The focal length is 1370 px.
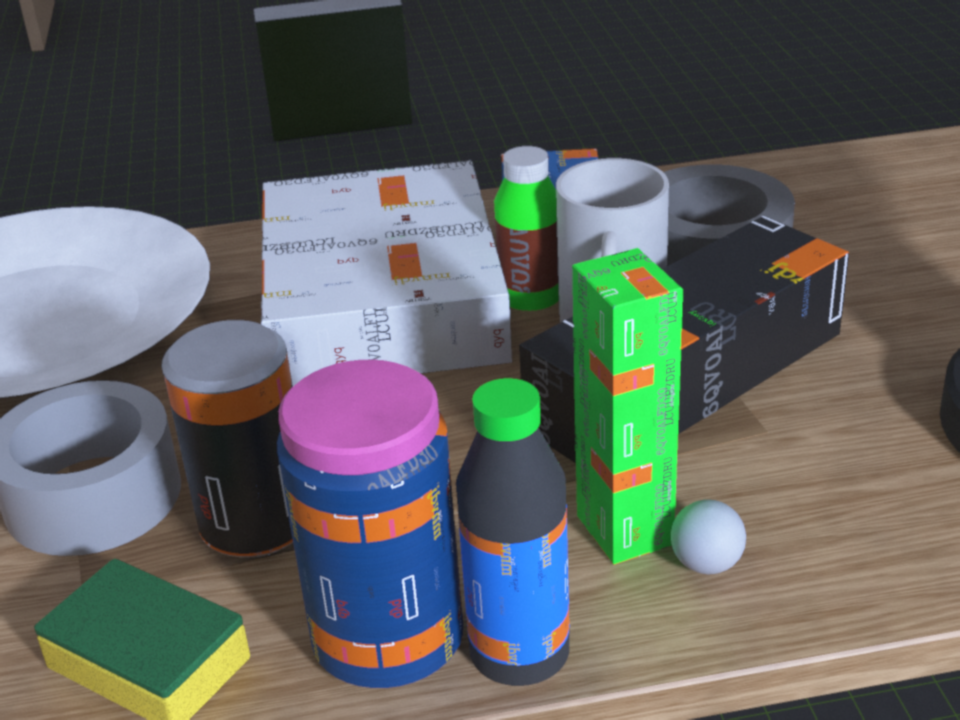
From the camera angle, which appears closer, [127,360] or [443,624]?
[443,624]

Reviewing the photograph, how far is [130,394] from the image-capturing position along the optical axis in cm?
82.8

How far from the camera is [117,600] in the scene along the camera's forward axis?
707 mm

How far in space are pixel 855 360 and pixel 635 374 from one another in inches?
10.75

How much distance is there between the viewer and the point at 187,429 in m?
0.726

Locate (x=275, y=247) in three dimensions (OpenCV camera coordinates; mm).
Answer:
(-142, -78, 955)

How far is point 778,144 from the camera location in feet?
10.301

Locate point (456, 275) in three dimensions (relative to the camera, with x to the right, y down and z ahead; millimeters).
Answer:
(-16, -56, 910)

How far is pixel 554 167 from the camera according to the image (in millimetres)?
1086

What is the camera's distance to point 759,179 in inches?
39.92

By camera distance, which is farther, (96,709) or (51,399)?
(51,399)

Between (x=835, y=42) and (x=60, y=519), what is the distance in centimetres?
321.6

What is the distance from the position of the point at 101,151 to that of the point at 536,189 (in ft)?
8.509

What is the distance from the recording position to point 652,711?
0.689 m

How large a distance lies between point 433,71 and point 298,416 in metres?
3.080

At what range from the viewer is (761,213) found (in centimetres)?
97.1

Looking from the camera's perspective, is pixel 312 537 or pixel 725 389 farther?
pixel 725 389

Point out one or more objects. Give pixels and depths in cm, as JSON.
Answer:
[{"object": "ball", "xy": [708, 536], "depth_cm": 71.9}]
